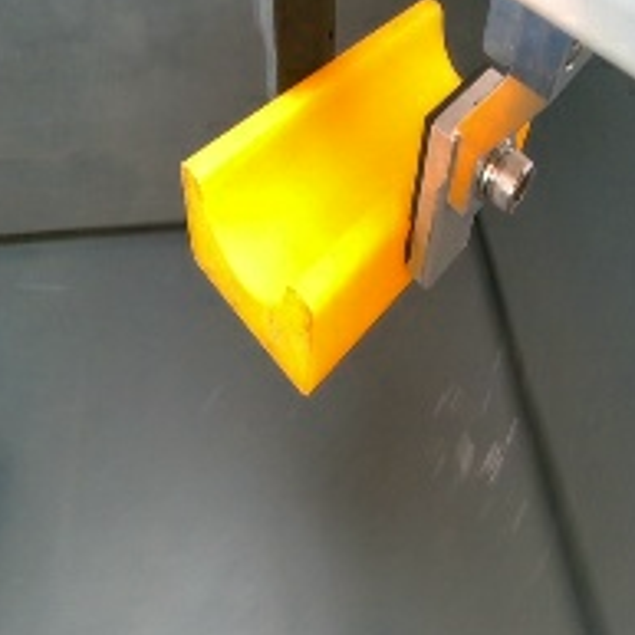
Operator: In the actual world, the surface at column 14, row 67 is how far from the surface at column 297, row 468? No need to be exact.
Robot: about 0.24 m
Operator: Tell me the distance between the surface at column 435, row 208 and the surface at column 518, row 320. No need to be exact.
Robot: about 0.21 m
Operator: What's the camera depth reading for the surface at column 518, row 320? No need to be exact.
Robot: about 0.30 m
